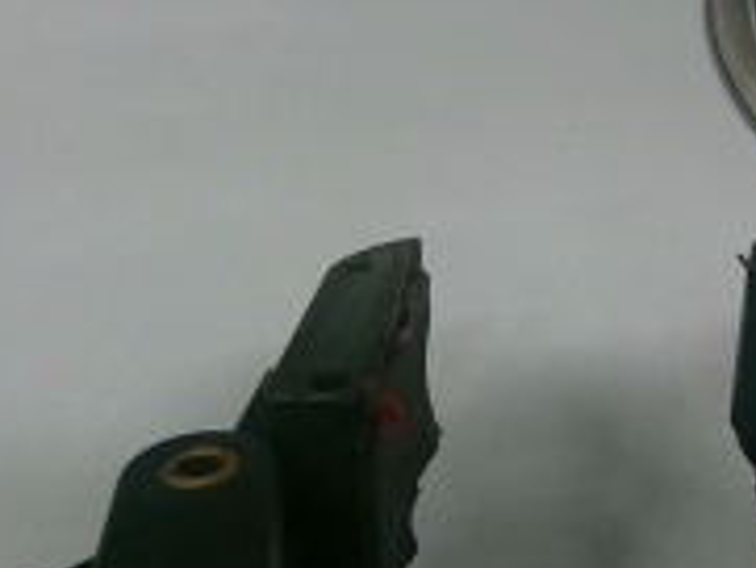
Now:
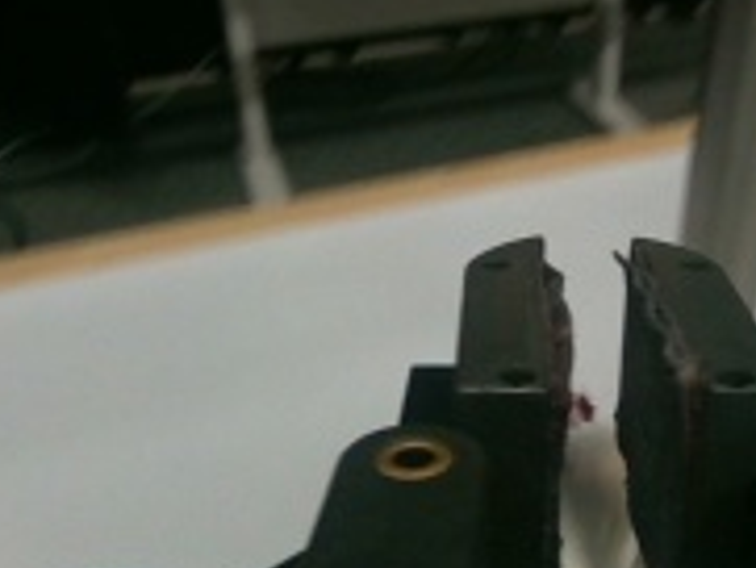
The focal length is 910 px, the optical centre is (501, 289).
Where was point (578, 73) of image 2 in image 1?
out of view
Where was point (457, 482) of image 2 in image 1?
on the gripper
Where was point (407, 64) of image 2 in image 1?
out of view
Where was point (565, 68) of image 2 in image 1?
out of view
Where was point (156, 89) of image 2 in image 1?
out of view
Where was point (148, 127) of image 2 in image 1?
out of view
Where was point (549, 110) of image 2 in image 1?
out of view
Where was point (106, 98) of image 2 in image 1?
out of view
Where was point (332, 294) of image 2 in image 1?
out of view
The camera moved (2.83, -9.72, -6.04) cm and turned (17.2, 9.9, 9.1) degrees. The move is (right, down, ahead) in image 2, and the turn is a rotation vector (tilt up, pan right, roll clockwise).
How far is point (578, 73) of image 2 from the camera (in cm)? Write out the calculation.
Match in image 1: out of view, so can't triangulate
Depth ≈ 209.4 cm
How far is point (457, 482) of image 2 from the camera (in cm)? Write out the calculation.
Match in image 1: it moves with the camera, so can't triangulate
Depth ≈ 6.9 cm
